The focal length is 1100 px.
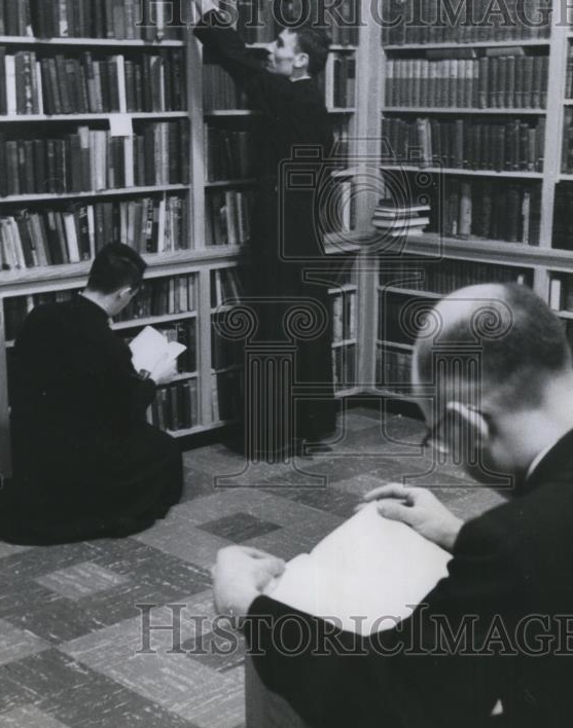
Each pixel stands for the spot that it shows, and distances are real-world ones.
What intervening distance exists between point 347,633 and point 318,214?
2.99 metres

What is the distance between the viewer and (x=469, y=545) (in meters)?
2.23

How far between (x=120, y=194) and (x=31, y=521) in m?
1.39

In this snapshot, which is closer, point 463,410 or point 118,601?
point 463,410

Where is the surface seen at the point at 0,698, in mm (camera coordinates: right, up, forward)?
(-788, -922, 3051)

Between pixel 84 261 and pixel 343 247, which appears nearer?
pixel 84 261

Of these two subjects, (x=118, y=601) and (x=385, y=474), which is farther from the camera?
(x=385, y=474)

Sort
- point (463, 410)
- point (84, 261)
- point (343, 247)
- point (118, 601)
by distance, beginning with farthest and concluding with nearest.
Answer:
1. point (343, 247)
2. point (84, 261)
3. point (118, 601)
4. point (463, 410)

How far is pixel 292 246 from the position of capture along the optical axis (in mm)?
4840

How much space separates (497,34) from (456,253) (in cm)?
95

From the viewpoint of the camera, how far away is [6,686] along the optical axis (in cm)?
310

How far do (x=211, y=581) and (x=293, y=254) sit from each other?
170cm

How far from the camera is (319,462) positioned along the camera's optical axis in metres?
4.77

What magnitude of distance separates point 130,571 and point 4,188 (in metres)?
1.51

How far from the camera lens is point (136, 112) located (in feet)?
14.4

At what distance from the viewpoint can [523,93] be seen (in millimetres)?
4636

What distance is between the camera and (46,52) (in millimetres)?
4216

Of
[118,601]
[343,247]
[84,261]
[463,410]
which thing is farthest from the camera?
[343,247]

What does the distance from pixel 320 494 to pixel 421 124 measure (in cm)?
176

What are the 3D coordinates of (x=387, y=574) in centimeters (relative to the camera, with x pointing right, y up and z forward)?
(21, -43, 228)

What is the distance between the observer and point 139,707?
301 centimetres

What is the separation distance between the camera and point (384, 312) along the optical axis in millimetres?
5343

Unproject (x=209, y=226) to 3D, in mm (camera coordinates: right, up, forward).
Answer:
(-337, 600, 4791)
